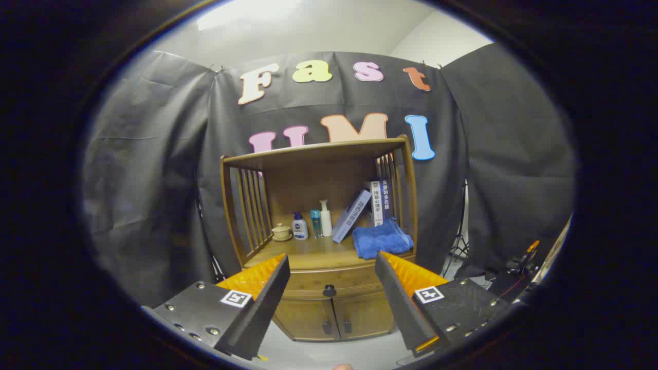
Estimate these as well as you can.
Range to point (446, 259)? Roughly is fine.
102 centimeters
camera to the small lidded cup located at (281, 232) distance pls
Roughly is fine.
69 centimeters
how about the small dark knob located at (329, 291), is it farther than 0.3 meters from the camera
yes
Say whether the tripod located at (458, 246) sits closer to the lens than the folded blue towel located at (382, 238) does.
no
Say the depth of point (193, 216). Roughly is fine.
63 centimeters
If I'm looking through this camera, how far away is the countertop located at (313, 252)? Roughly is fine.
57 centimeters
